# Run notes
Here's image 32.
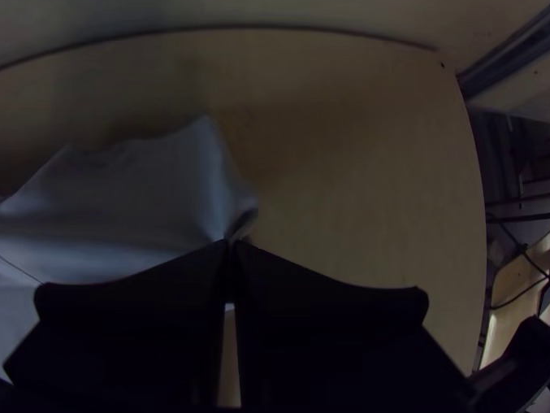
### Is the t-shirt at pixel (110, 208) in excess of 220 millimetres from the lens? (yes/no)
no

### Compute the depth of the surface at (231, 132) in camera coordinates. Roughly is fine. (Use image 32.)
208 millimetres

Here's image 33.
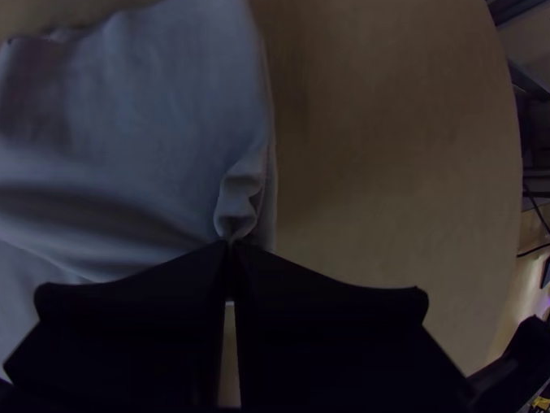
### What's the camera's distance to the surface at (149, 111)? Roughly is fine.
113 millimetres

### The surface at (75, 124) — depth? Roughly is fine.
104 millimetres

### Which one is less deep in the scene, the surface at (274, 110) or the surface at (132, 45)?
the surface at (132, 45)

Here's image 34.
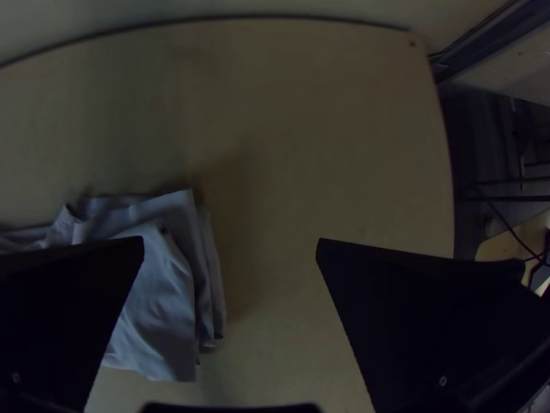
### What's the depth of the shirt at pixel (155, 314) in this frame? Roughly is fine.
204 millimetres

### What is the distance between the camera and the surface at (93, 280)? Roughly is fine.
66 millimetres

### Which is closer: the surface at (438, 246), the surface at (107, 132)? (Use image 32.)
the surface at (107, 132)

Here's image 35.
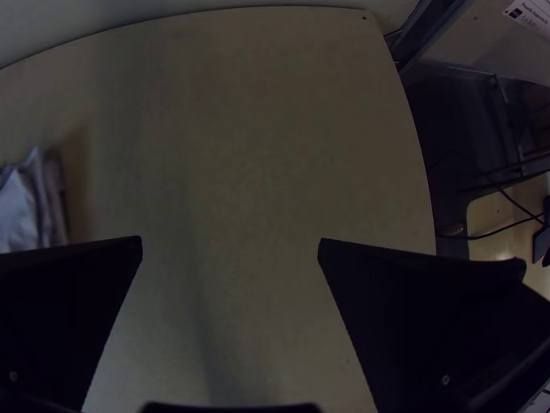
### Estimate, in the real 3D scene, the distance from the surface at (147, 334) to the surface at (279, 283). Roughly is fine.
170 millimetres

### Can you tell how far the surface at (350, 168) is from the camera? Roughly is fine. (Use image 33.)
155 millimetres

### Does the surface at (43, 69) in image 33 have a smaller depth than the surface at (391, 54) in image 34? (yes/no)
yes

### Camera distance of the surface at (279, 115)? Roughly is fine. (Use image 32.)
218 millimetres

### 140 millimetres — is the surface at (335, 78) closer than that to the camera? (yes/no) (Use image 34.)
no

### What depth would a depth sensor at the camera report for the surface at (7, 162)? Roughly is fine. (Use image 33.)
91 millimetres

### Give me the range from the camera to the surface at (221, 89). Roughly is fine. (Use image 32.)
209 millimetres

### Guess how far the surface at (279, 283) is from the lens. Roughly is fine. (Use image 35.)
314 millimetres

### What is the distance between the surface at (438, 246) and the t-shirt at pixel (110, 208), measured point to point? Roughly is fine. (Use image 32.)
290 millimetres

